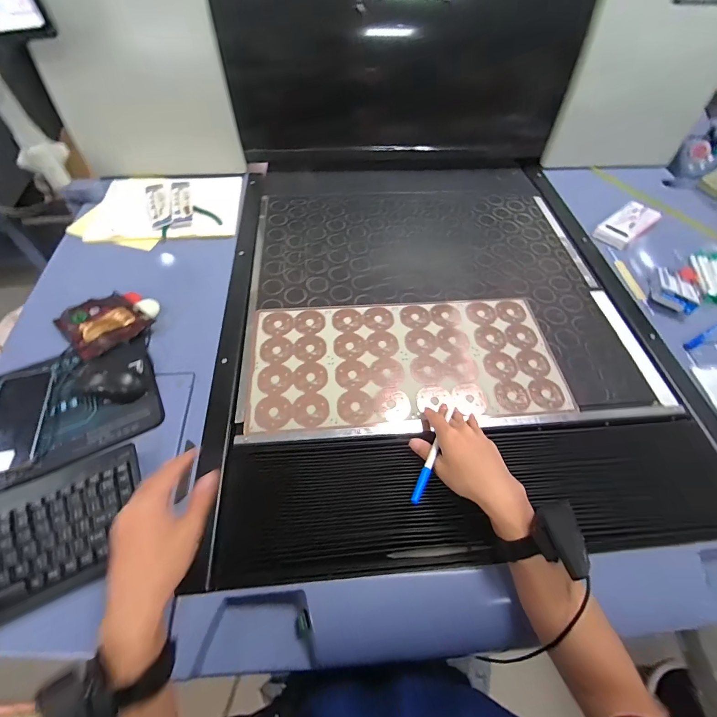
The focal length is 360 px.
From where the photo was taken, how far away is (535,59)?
1.22 metres

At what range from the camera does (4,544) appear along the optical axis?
420 mm

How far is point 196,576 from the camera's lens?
1.403 ft

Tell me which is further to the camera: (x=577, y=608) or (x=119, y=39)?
(x=119, y=39)

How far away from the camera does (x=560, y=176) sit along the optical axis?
3.216 ft

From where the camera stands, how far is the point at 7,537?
424mm

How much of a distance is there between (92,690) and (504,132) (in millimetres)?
1831

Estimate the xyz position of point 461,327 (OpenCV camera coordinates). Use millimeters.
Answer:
(187, -56, 655)

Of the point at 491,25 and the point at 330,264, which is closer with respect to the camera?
the point at 330,264

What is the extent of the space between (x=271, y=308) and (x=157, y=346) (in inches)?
8.03

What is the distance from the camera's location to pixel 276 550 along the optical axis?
1.489ft

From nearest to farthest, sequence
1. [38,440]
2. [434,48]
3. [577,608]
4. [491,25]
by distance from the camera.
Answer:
1. [577,608]
2. [38,440]
3. [491,25]
4. [434,48]

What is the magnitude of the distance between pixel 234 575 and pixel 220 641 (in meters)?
0.07

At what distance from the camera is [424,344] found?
0.63 metres

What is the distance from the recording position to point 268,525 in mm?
467

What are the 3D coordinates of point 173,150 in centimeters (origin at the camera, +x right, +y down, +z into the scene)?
(-45.9, -51.8, 89.7)

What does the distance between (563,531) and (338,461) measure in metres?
0.28

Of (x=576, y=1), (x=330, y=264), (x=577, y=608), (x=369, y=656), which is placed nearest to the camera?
(x=577, y=608)

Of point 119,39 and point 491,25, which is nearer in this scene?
point 119,39

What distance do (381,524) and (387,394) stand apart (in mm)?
191

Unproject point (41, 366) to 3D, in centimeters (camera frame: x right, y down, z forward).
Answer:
(-51.7, 1.2, 59.0)

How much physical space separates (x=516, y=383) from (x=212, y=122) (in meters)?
0.90

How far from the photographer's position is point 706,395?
0.59 metres
